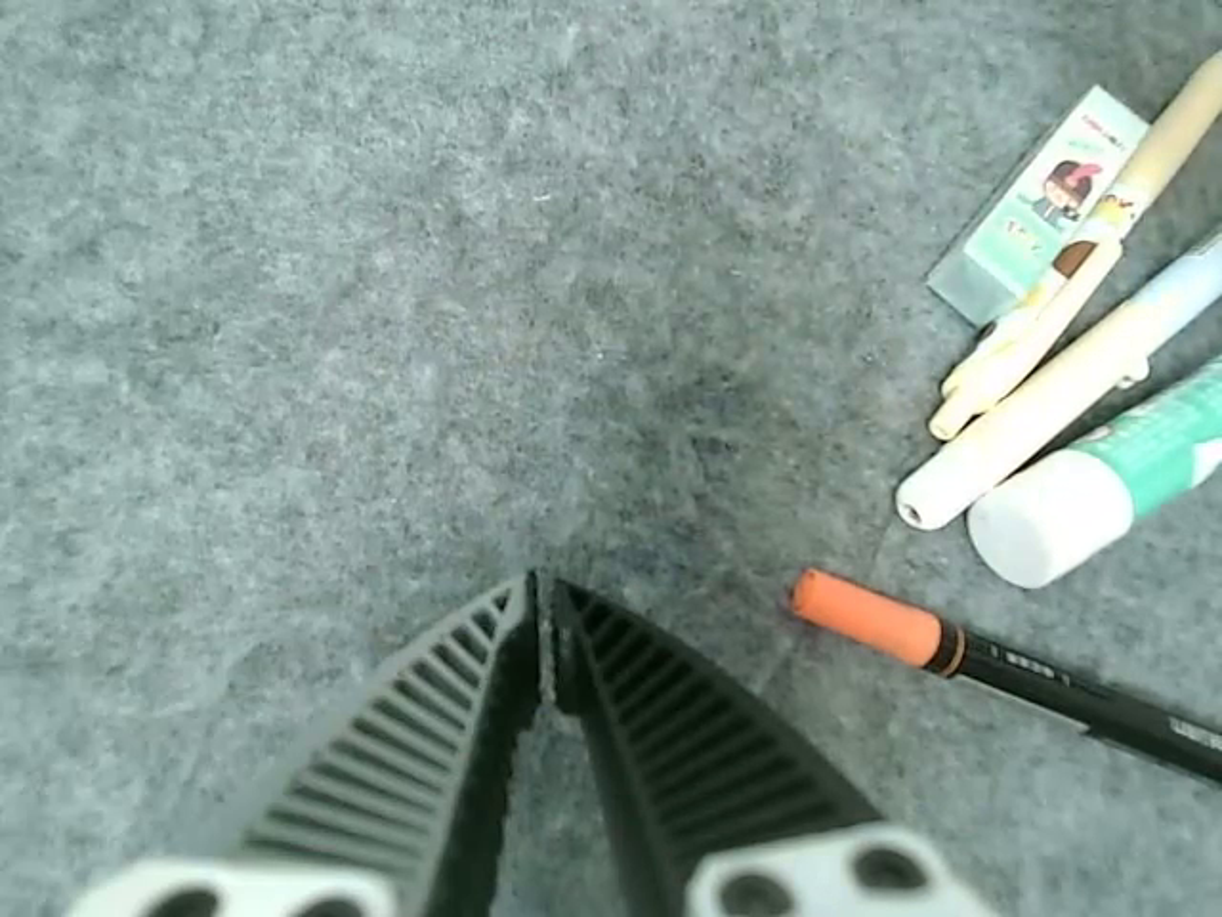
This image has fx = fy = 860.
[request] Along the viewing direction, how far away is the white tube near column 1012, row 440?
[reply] Around 16.8 cm
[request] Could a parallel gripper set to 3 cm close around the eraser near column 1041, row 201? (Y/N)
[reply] Y
